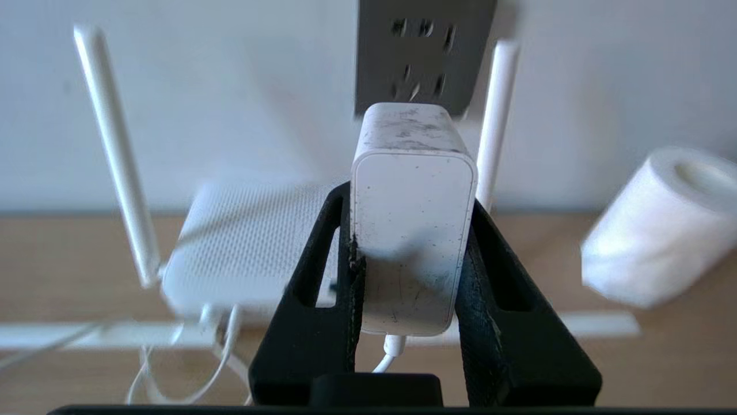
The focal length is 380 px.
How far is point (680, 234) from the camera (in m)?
0.250
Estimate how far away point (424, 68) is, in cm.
26.5
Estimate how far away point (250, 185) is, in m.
0.320
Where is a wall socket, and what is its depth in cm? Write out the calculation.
Position in the image: (423, 36)
Opposite edges: (357, 56), (482, 57)
Size in pixels = √((482 - 357)² + (57 - 56)²) = 125 px
True size ≈ 8.9 cm
Depth = focal length · true size / size in pixels = 380 · 8.9 / 125 = 27.1 cm
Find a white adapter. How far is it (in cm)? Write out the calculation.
Position in the image: (413, 173)
Opposite edges: (351, 216), (469, 222)
Size in pixels = √((469 - 351)² + (222 - 216)²) = 118 px
True size ≈ 2.9 cm
Depth = focal length · true size / size in pixels = 380 · 2.9 / 118 = 9.3 cm
